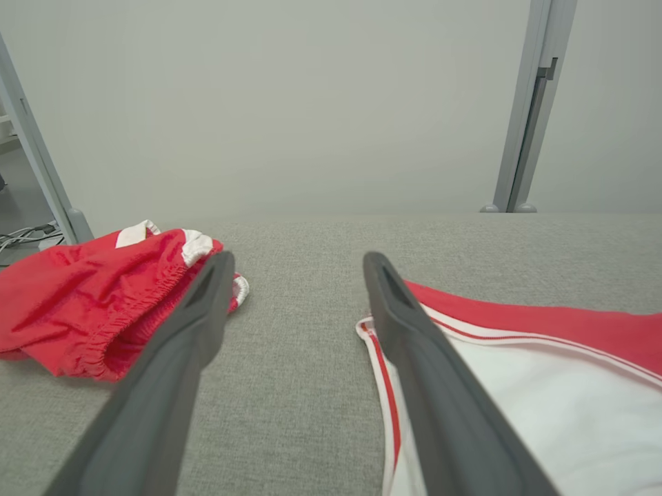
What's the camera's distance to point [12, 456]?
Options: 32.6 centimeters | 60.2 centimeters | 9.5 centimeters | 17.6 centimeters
17.6 centimeters
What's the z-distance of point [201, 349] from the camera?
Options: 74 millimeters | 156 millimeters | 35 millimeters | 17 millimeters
74 millimeters
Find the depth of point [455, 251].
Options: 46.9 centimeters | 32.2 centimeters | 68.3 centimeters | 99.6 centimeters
32.2 centimeters
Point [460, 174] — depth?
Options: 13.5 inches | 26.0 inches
26.0 inches
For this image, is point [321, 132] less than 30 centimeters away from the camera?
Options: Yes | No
No
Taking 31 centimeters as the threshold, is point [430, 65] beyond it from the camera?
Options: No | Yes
Yes
